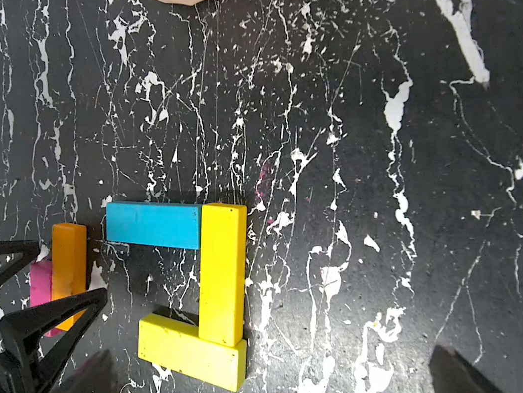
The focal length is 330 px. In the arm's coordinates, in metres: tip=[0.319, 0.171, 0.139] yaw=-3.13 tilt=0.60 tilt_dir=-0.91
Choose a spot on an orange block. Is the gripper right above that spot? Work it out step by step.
Orange block: at (67, 233)
Going straight down, the gripper lands at: (355, 263)
Error right in the image ≈ -0.246 m
Error up in the image ≈ 0.004 m
Image right, in the arm's axes = (cos(yaw), sin(yaw)) = (cos(-3.13), sin(-3.13)) = (-1.000, -0.012)
Image up, in the arm's axes = (-sin(yaw), cos(yaw)) = (0.012, -1.000)
Move = error right × image right + error up × image up = -0.246 × (-1.000, -0.012) + 0.004 × (0.012, -1.000) = (0.246, -0.001) m
Target = tip + move = (0.319, 0.171) + (0.246, -0.001) = (0.565, 0.170) m
Distance to move = √(0.246² + (-0.001)²) = 0.246 m
Lined up (within 0.02 m)? 0.246 ≥ 0.02, so no
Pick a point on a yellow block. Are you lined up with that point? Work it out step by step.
Yellow block: at (173, 347)
Going straight down, the gripper lands at: (355, 263)
Error right in the image ≈ -0.133 m
Error up in the image ≈ -0.069 m
Image right, in the arm's axes = (cos(yaw), sin(yaw)) = (cos(-3.13), sin(-3.13)) = (-1.000, -0.012)
Image up, in the arm's axes = (-sin(yaw), cos(yaw)) = (0.012, -1.000)
Move = error right × image right + error up × image up = -0.133 × (-1.000, -0.012) + (-0.069) × (0.012, -1.000) = (0.132, 0.071) m
Target = tip + move = (0.319, 0.171) + (0.132, 0.071) = (0.451, 0.242) m
Distance to move = √(0.132² + 0.071²) = 0.150 m
Lined up (within 0.02 m)? 0.150 ≥ 0.02, so no
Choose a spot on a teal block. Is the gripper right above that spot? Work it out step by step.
Teal block: at (157, 225)
Going straight down, the gripper lands at: (355, 263)
Error right in the image ≈ -0.147 m
Error up in the image ≈ 0.016 m
Image right, in the arm's axes = (cos(yaw), sin(yaw)) = (cos(-3.13), sin(-3.13)) = (-1.000, -0.012)
Image up, in the arm's axes = (-sin(yaw), cos(yaw)) = (0.012, -1.000)
Move = error right × image right + error up × image up = -0.147 × (-1.000, -0.012) + 0.016 × (0.012, -1.000) = (0.147, -0.014) m
Target = tip + move = (0.319, 0.171) + (0.147, -0.014) = (0.466, 0.157) m
Distance to move = √(0.147² + (-0.014)²) = 0.148 m
Lined up (within 0.02 m)? 0.148 ≥ 0.02, so no
